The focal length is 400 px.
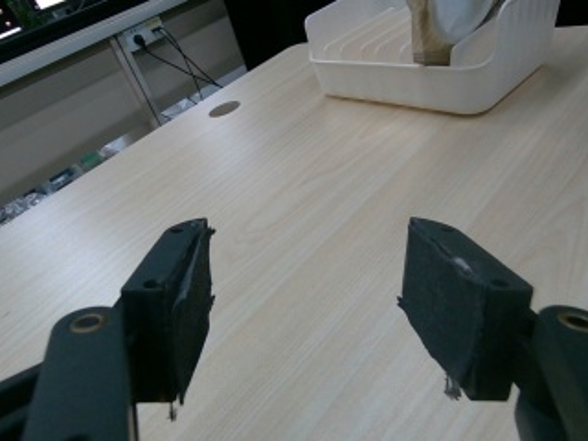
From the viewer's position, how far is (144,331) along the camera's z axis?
0.07 metres

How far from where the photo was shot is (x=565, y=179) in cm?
28.3

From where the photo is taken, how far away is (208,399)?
0.723 ft

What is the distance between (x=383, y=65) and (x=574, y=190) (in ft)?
0.69

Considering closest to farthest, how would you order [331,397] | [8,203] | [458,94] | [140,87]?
1. [331,397]
2. [458,94]
3. [8,203]
4. [140,87]

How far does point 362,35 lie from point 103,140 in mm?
1248

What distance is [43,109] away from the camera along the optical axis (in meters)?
1.30

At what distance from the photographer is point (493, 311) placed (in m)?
0.07

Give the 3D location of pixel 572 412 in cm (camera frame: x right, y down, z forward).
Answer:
(3.7, 2.6, 5.5)

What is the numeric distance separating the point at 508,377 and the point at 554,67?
44.4cm

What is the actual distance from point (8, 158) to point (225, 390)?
1.43 meters

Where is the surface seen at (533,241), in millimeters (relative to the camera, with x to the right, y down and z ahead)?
(146, 13, 248)

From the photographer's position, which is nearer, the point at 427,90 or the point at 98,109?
the point at 427,90

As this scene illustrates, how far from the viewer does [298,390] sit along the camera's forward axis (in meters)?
0.21

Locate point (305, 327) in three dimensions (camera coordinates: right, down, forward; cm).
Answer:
(0.7, 6.5, 24.2)

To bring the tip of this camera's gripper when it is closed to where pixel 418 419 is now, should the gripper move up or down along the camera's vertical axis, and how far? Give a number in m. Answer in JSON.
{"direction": "down", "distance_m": 0.085}

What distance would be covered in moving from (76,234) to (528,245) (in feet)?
1.32

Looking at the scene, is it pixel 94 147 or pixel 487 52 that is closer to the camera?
pixel 487 52

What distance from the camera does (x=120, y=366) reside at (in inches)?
2.27

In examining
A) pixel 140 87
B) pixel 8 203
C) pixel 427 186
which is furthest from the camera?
pixel 140 87

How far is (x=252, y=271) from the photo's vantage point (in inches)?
11.57

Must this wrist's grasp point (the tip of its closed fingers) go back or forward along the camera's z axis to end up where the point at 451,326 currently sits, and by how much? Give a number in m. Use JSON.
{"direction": "back", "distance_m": 0.031}

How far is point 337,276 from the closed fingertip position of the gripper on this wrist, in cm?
15.9

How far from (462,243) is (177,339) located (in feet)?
0.21

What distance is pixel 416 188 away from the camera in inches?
12.53

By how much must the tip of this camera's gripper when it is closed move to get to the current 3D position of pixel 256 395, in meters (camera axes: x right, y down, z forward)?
(-0.025, 0.088, 0.101)

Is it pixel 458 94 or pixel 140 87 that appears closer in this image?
pixel 458 94
